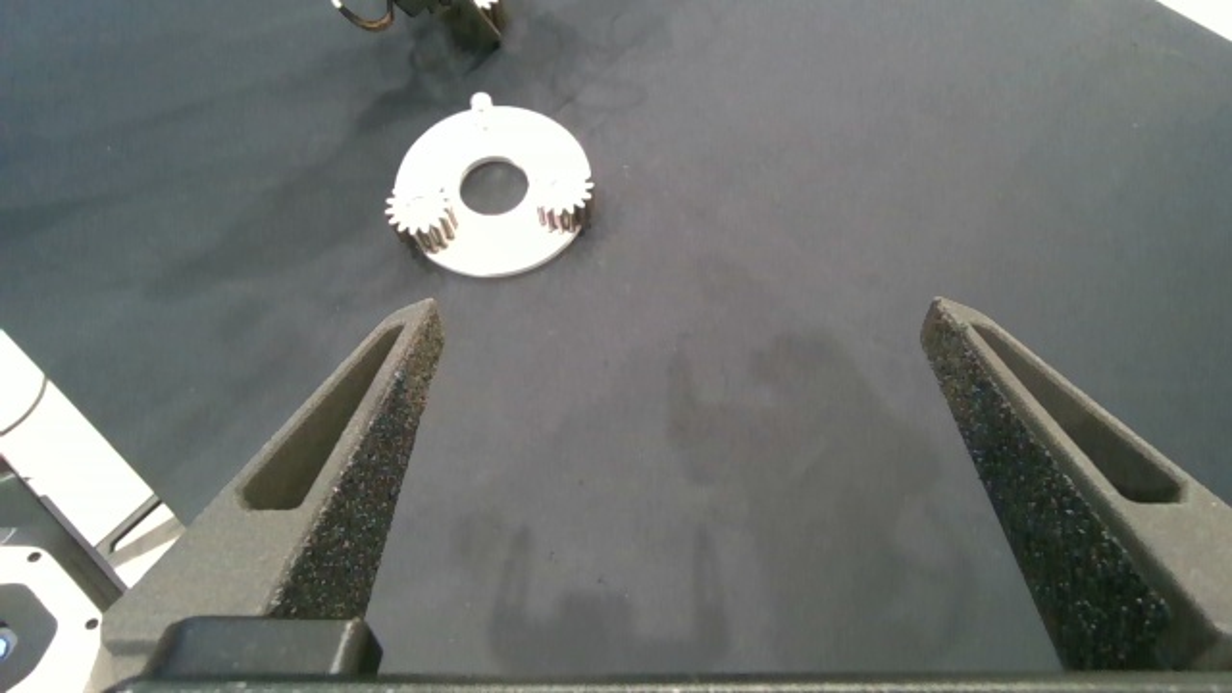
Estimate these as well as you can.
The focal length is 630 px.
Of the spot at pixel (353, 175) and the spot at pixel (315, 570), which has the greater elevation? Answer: the spot at pixel (315, 570)
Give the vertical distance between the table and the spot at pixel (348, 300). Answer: around 0 millimetres
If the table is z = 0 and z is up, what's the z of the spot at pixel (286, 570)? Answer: around 313 millimetres
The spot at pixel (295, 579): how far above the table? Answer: around 312 millimetres
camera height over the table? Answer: around 387 millimetres
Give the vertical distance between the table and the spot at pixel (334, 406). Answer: around 295 millimetres
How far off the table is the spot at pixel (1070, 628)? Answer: around 299 millimetres
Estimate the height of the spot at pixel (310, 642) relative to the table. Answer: around 318 millimetres
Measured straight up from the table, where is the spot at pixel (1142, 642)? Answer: around 311 millimetres
